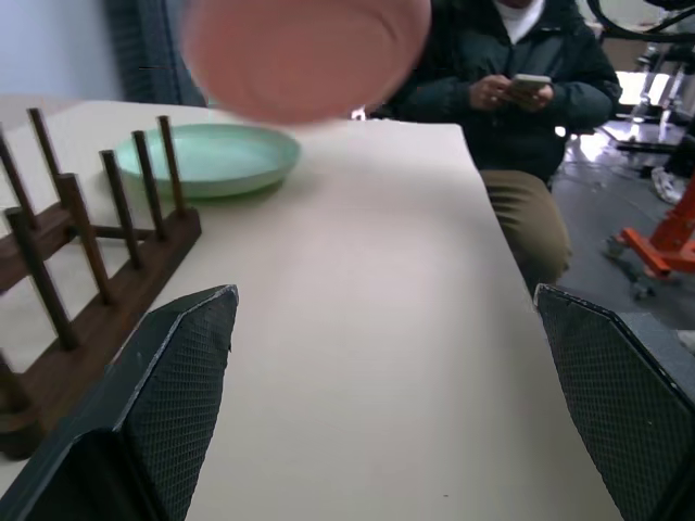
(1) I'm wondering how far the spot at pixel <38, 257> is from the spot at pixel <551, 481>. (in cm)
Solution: 26 cm.
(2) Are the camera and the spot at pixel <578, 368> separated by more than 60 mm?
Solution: Yes.
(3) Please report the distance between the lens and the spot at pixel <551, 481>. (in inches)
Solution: 7 in.
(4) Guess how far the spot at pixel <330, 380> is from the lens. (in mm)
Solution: 235 mm.
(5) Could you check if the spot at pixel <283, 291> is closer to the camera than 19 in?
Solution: Yes.
